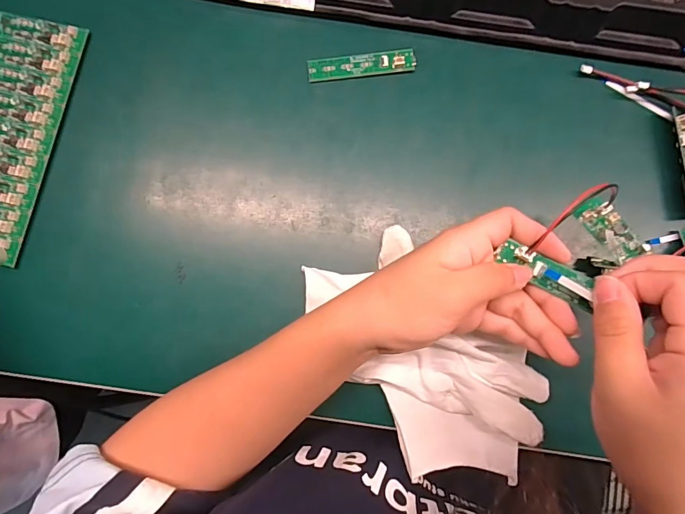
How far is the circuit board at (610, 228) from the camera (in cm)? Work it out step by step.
Edge pixels: (581, 204), (626, 262)
Real span: about 4.5 cm
Apparent span = sqrt((626 - 581)^2 + (262 - 204)^2) = 73 px
Focal length: about 400 px
Depth = focal length * real span / apparent span = 400 * 4.5 / 73 = 24.7 cm
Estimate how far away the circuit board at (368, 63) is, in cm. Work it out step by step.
Edge pixels: (307, 72), (416, 59)
Real span: about 8.6 cm
Apparent span = sqrt((416 - 307)^2 + (72 - 59)^2) = 110 px
Depth = focal length * real span / apparent span = 400 * 8.6 / 110 = 31.3 cm
